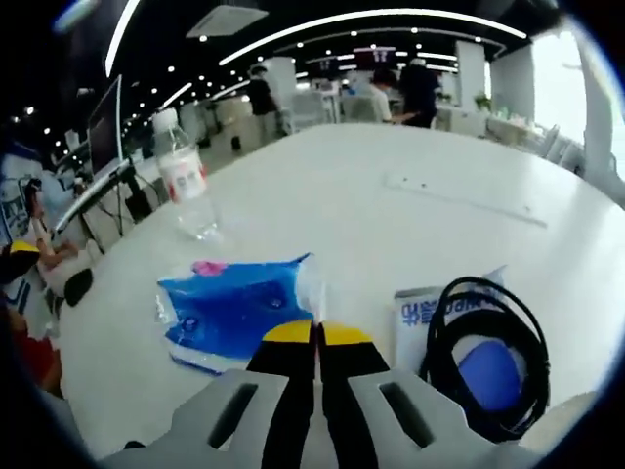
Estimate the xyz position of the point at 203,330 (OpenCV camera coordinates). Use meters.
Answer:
(-0.088, 0.078, 0.130)

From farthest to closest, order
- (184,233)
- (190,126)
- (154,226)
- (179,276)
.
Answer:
(190,126), (154,226), (184,233), (179,276)

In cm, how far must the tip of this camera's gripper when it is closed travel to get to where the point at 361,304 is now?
3.2

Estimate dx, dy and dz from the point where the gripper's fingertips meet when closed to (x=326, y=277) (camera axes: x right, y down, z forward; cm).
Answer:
(-0.3, -1.4, 4.8)

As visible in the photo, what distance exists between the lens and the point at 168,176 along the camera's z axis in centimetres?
19.1

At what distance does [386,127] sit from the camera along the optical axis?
71.4cm

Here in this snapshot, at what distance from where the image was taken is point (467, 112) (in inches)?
72.45

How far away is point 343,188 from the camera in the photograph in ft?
1.015

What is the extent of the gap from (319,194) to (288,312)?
0.215 m

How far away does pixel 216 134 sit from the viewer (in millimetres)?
4078

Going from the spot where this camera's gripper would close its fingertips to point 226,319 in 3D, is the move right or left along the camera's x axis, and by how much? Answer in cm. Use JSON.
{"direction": "left", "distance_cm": 7.6}

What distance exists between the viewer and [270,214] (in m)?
0.277

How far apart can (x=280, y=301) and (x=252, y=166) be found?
17.42 inches

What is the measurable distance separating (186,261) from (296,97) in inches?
108.49

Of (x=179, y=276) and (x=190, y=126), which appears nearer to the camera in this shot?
(x=179, y=276)

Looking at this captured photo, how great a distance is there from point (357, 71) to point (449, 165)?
9.406ft

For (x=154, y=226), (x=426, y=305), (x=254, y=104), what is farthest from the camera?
(x=254, y=104)

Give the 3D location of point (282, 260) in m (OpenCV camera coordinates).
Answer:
(-0.034, 0.030, 0.201)

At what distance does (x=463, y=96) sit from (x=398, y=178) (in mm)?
5220

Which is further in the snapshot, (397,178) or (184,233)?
(397,178)

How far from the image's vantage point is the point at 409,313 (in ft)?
0.405

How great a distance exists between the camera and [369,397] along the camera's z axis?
49 mm

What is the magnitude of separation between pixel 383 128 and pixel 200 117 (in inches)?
188.44

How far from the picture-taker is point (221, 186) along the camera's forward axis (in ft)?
1.332

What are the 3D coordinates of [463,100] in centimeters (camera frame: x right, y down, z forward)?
(337.8, -299.8, 315.8)

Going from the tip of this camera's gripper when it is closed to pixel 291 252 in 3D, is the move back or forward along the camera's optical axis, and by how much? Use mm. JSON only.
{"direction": "forward", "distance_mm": 81}

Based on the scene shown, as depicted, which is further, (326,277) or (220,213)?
(220,213)
